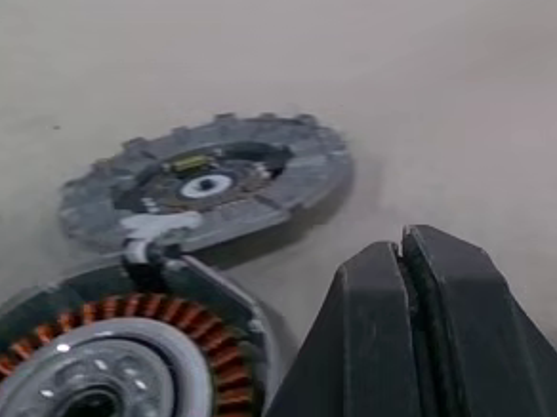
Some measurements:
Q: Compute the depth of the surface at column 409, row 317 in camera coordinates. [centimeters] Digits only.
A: 7.4
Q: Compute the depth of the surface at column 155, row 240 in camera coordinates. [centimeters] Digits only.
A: 20.0
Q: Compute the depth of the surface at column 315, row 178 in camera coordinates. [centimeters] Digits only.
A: 22.1
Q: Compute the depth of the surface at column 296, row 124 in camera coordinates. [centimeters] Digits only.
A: 25.4
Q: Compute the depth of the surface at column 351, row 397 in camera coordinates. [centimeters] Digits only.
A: 6.5
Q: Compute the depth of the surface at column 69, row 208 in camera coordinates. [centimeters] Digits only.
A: 23.1
